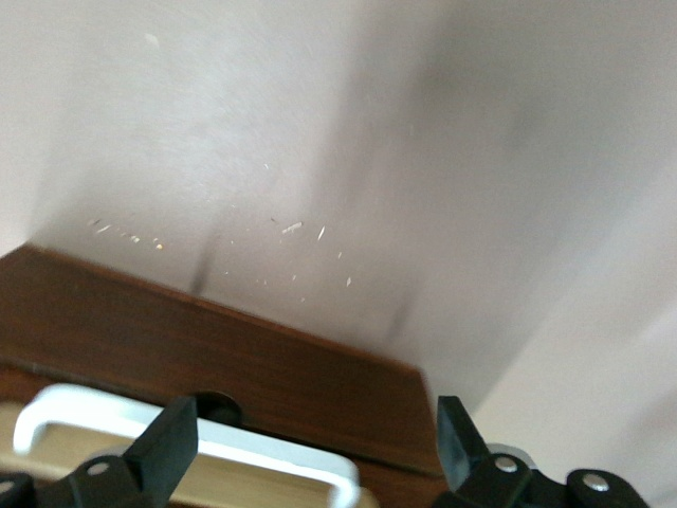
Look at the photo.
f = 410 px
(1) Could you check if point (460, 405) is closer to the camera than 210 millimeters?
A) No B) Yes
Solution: B
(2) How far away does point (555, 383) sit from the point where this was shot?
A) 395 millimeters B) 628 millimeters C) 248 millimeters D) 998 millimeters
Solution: A
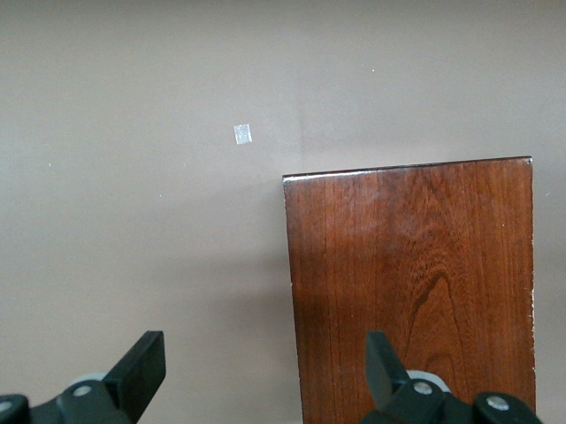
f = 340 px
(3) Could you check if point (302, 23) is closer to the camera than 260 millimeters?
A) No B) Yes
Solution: A
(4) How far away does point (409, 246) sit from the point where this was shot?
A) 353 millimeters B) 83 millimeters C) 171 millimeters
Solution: A
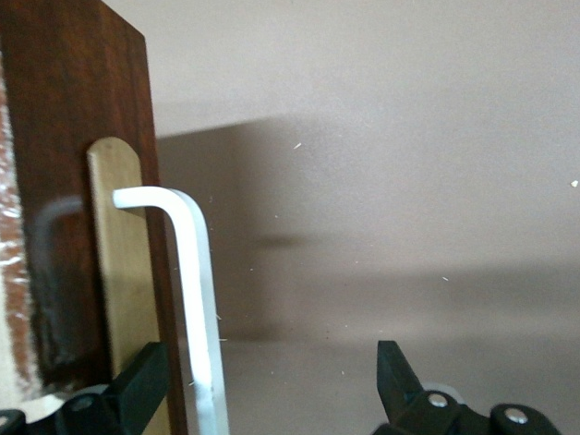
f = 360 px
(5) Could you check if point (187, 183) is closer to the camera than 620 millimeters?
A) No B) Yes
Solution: B
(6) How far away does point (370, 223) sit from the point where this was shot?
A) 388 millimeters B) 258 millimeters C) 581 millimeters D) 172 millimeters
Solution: B
